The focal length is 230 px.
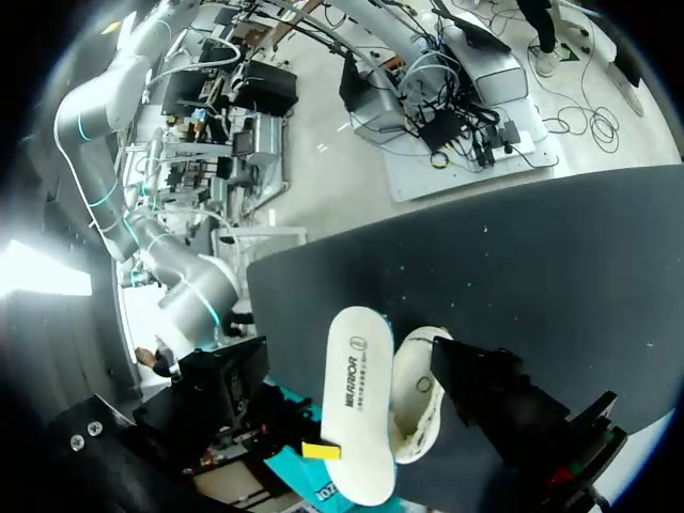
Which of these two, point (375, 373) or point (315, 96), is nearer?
point (375, 373)

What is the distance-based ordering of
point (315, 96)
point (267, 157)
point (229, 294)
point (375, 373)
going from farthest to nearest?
point (267, 157) > point (315, 96) > point (229, 294) > point (375, 373)

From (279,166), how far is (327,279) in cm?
164.1

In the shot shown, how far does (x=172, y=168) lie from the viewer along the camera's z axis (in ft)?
7.820

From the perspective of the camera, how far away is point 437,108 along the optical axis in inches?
29.26

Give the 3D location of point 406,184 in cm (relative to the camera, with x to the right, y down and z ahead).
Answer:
(26.7, -35.9, 97.1)

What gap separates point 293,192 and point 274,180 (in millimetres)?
252

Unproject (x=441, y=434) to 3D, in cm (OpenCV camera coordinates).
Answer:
(15.3, 28.2, 26.7)

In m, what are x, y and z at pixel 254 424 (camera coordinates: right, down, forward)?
(-0.107, 0.186, 0.193)

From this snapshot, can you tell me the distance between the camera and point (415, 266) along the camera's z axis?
0.291m

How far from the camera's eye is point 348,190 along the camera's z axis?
131.6cm

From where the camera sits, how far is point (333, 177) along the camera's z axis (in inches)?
54.92

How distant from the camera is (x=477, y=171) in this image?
0.737 m

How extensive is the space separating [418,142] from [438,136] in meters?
0.115

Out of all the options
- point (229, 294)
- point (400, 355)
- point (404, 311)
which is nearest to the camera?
point (400, 355)

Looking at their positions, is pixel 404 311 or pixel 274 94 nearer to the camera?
pixel 404 311

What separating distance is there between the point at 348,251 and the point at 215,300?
0.239 meters

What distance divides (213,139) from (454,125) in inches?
84.62

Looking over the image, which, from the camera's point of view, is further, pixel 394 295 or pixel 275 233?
pixel 275 233

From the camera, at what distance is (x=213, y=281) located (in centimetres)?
32.6

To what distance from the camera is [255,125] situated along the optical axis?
157.3 centimetres

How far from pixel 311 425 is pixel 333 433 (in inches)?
2.00

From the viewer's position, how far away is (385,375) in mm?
163
